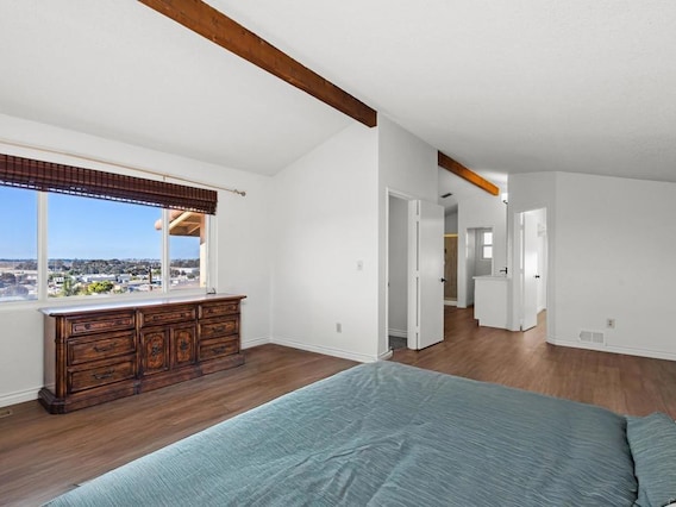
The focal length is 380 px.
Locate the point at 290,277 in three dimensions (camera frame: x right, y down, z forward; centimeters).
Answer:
(-68, 35, 532)

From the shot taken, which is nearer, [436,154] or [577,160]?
[577,160]

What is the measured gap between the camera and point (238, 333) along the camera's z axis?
4.38 meters

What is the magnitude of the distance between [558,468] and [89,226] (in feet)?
13.7

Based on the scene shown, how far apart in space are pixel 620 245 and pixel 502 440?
16.3 feet

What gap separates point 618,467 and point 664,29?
2006 millimetres

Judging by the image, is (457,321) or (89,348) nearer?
(89,348)

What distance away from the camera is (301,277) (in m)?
5.20

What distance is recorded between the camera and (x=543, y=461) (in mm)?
1258

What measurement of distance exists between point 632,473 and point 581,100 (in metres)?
2.55

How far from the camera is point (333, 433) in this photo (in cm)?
143

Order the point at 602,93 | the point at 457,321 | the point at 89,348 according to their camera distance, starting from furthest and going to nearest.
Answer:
the point at 457,321 → the point at 89,348 → the point at 602,93

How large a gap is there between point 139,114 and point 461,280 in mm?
8191

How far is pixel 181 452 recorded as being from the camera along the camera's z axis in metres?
1.25

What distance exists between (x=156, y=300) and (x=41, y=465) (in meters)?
1.92

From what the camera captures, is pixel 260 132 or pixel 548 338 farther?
pixel 548 338

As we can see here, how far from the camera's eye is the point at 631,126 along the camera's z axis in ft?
10.1

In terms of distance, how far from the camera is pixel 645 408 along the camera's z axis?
10.5 ft

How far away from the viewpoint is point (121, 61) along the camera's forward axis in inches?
113

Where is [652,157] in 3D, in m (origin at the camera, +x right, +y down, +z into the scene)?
(3.10, -0.94, 3.84)

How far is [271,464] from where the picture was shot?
3.93 ft

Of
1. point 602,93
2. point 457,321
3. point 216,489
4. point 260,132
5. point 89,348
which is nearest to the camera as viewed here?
point 216,489

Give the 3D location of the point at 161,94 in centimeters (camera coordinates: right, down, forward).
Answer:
(-160, -143, 334)
